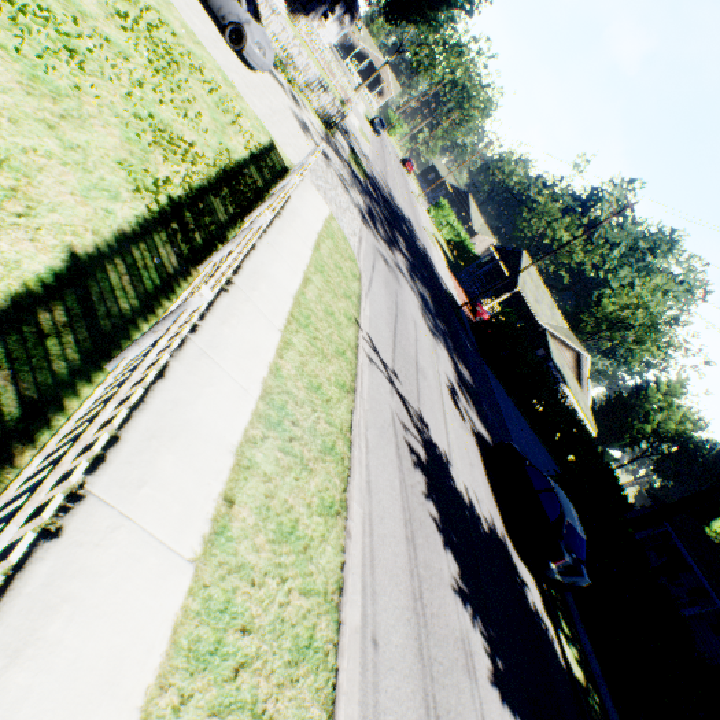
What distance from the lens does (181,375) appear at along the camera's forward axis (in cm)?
462

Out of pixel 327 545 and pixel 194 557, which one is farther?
pixel 327 545

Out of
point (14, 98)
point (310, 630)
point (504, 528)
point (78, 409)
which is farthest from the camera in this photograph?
point (504, 528)

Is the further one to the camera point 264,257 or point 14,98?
point 264,257

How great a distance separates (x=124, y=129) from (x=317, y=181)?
913 cm

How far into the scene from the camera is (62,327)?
3791mm

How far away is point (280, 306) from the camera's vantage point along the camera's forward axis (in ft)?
24.5

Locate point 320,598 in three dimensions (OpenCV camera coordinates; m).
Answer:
(-0.43, 2.55, 4.70)

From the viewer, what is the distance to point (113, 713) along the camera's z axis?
2.66 meters

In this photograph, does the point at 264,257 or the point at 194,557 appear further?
the point at 264,257

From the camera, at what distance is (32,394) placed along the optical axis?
328 cm

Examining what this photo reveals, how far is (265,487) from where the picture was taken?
4.84 meters

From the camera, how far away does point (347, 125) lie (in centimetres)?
3213

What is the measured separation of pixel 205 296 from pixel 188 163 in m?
5.11

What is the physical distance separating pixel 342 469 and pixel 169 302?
3.32 m

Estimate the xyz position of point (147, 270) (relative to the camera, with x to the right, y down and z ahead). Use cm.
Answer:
(-255, -107, 514)

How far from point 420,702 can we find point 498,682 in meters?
2.84

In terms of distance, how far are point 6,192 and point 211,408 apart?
2811 mm

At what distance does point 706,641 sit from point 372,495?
110 feet

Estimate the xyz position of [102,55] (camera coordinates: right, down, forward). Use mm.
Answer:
(-4122, -4865, 6807)

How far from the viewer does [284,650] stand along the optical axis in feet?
13.0

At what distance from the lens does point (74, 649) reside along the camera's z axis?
2.65 meters

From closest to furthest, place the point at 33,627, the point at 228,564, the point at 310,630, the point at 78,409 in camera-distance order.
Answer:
the point at 33,627
the point at 78,409
the point at 228,564
the point at 310,630
